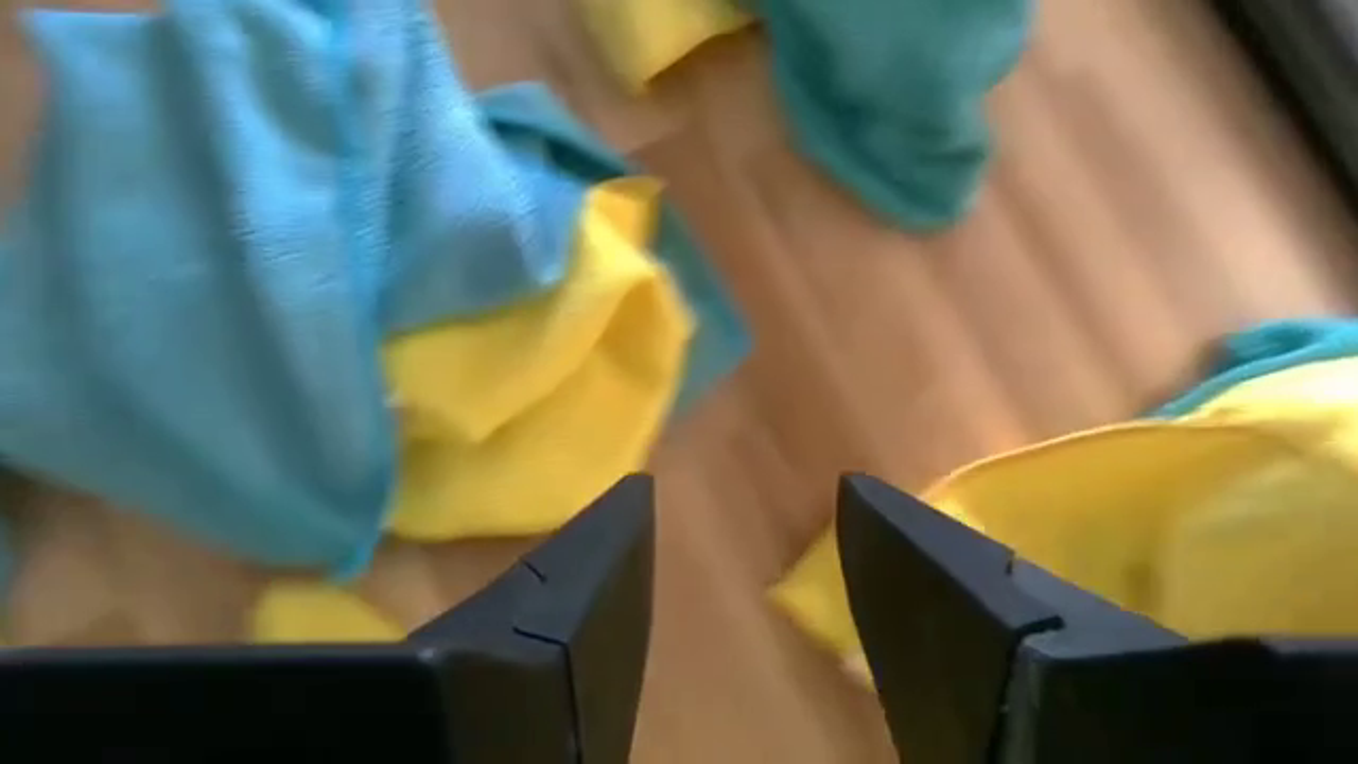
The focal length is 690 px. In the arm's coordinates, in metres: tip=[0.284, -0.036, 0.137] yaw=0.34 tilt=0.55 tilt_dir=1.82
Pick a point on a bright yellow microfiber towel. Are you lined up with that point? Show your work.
Bright yellow microfiber towel: at (1185, 512)
Spot straight below the gripper: (700, 507)
Gap right in the picture: about 0.156 m
Gap up in the picture: about -0.001 m
Picture right, in the arm's axes = (cos(yaw), sin(yaw)) = (cos(0.34), sin(0.34)) = (0.943, 0.333)
Picture up, in the arm's axes = (-sin(yaw), cos(yaw)) = (-0.333, 0.943)
Move = gap right * picture right + gap up * picture up = 0.156 * (0.943, 0.333) + (-0.001) * (-0.333, 0.943) = (0.147, 0.051) m
Goal = tip + move = (0.284, -0.036) + (0.147, 0.051) = (0.431, 0.015) m
Distance to move = sqrt(0.147^2 + 0.051^2) = 0.156 m
Lined up (within 0.02 m)? 0.156 >= 0.02, so no
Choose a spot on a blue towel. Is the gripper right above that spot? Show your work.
Blue towel: at (289, 204)
Spot straight below the gripper: (700, 507)
Gap right in the picture: about -0.120 m
Gap up in the picture: about 0.082 m
Picture right, in the arm's axes = (cos(yaw), sin(yaw)) = (cos(0.34), sin(0.34)) = (0.943, 0.333)
Picture up, in the arm's axes = (-sin(yaw), cos(yaw)) = (-0.333, 0.943)
Move = gap right * picture right + gap up * picture up = -0.120 * (0.943, 0.333) + 0.082 * (-0.333, 0.943) = (-0.140, 0.037) m
Goal = tip + move = (0.284, -0.036) + (-0.140, 0.037) = (0.144, 0.001) m
Distance to move = sqrt((-0.140)^2 + 0.037^2) = 0.145 m
Lined up (within 0.02 m)? 0.145 >= 0.02, so no
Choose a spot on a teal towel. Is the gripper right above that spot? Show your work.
Teal towel: at (888, 64)
Spot straight below the gripper: (700, 507)
Gap right in the picture: about 0.064 m
Gap up in the picture: about 0.157 m
Picture right, in the arm's axes = (cos(yaw), sin(yaw)) = (cos(0.34), sin(0.34)) = (0.943, 0.333)
Picture up, in the arm's axes = (-sin(yaw), cos(yaw)) = (-0.333, 0.943)
Move = gap right * picture right + gap up * picture up = 0.064 * (0.943, 0.333) + 0.157 * (-0.333, 0.943) = (0.008, 0.169) m
Goal = tip + move = (0.284, -0.036) + (0.008, 0.169) = (0.292, 0.133) m
Distance to move = sqrt(0.008^2 + 0.169^2) = 0.169 m
Lined up (within 0.02 m)? 0.169 >= 0.02, so no
